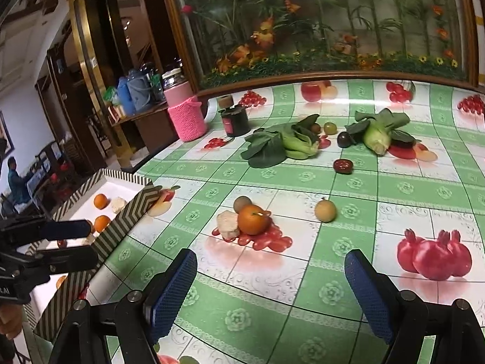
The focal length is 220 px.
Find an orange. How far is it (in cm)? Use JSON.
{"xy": [252, 219], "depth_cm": 21.5}
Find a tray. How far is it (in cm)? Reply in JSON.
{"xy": [134, 211], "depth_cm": 28.4}
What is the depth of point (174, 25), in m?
1.02
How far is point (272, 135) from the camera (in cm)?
35.5
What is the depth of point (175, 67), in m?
1.32
